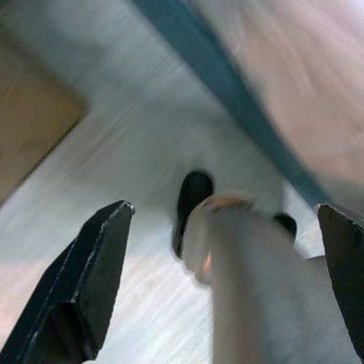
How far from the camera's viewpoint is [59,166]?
62.0 centimetres

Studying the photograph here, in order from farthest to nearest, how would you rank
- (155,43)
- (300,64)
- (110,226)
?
1. (155,43)
2. (300,64)
3. (110,226)

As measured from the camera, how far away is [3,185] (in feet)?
1.976

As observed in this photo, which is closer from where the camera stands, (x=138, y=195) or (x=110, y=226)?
(x=110, y=226)

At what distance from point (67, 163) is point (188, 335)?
43.7 cm

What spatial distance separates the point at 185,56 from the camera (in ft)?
1.976

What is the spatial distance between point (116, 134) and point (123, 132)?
1.5cm

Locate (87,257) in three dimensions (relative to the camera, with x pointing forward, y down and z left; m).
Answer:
(0.078, 0.019, 0.023)

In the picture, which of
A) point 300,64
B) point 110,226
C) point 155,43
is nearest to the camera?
point 110,226

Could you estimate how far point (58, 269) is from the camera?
7.6cm

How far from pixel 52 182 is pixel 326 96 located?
0.516 m

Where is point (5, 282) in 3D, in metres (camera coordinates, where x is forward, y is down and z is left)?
(0.633, 0.199, 0.347)

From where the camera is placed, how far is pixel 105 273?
3.32 inches

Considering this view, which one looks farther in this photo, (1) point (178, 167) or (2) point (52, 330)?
(1) point (178, 167)

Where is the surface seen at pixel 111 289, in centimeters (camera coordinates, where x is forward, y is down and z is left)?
(8.9, 3.0, 2.0)

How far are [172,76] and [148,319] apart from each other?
502 millimetres

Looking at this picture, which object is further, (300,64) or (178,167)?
(178,167)

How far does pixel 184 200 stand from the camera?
2.049 ft

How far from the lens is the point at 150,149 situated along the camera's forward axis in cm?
62.7

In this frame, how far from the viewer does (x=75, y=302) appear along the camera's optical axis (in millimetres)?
69

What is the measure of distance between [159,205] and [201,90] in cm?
24.8

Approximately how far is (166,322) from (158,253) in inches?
5.86

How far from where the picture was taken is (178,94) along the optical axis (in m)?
0.626
